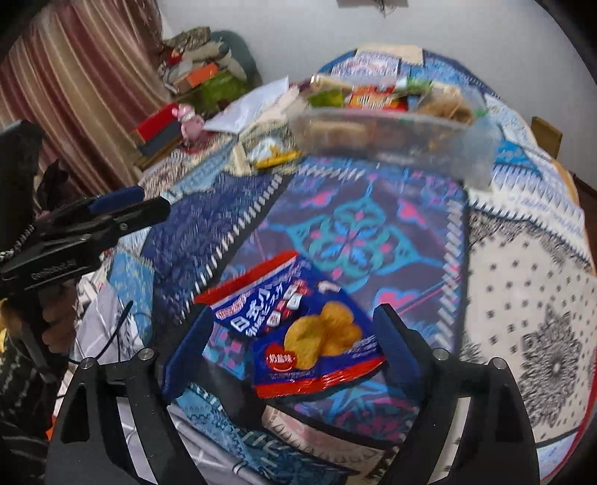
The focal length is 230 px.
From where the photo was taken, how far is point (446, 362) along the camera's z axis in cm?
6.0

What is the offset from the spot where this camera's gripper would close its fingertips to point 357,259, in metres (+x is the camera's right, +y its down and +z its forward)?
(0.050, -0.028, 0.046)

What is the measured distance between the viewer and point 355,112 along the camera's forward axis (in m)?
0.205

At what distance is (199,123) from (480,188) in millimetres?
1150

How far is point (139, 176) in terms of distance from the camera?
56.11 inches

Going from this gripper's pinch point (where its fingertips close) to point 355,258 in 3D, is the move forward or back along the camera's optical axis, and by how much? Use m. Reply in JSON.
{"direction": "forward", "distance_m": 0.048}

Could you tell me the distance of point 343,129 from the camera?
9.12 inches

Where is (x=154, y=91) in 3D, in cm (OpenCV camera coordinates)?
(-106.1, -120.8, 123.5)

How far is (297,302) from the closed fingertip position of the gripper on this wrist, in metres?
0.006

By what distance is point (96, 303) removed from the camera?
1.066ft

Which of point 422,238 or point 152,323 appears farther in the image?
point 152,323

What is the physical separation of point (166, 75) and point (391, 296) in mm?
2106

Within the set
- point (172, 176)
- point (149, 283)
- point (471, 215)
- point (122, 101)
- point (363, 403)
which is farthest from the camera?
point (122, 101)

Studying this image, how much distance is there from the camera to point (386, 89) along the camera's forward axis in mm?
236

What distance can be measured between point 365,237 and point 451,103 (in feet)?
0.565

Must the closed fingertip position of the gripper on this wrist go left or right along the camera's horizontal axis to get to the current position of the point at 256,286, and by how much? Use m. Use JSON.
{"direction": "left", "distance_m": 0.023}

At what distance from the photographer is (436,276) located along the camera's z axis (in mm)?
147

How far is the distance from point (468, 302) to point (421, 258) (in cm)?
5.2

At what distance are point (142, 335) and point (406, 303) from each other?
0.990 feet

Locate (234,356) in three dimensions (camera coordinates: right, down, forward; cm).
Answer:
(-4.3, 8.2, 15.7)

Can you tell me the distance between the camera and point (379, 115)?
0.633 feet

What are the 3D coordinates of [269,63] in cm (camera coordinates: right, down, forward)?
(-16.7, -135.6, 129.2)

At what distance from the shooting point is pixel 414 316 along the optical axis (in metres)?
0.135

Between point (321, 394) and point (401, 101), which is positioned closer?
point (321, 394)

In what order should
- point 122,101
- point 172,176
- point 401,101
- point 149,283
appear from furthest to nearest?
1. point 122,101
2. point 172,176
3. point 149,283
4. point 401,101

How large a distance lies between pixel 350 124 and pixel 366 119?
0.020 m
